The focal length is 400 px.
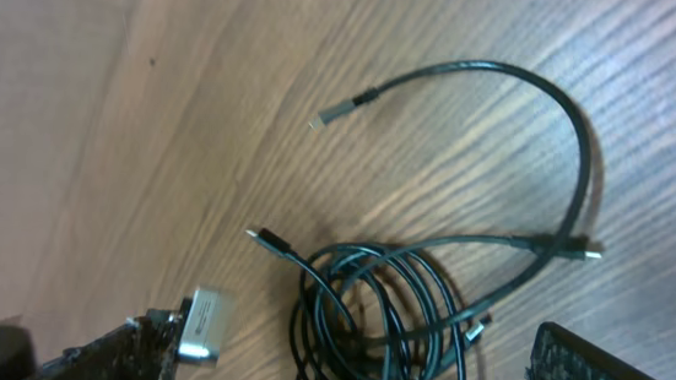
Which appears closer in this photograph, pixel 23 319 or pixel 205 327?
pixel 205 327

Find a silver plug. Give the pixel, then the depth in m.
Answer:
[204, 324], 0.231 m

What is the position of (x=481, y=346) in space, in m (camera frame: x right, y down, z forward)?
(0.084, 0.091, 0.227)

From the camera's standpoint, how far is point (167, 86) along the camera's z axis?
0.429m

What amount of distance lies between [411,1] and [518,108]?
9.4 centimetres

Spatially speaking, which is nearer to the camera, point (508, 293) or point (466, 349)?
point (508, 293)

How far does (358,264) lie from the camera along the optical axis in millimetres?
276

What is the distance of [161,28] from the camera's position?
428 mm

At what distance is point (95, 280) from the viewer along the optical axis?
0.610 meters

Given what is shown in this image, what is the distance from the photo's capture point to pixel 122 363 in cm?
7.7

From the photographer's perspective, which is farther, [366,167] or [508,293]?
[366,167]

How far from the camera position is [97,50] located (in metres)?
0.492

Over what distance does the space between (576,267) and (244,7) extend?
311mm

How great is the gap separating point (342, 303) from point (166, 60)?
1.047ft

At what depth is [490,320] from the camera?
0.223m

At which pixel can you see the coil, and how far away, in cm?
[382,314], 25.9 cm

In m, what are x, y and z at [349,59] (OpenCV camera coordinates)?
(0.008, -0.089, 0.273)

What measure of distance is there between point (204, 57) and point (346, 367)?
302mm

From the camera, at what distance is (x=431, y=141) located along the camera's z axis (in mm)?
238
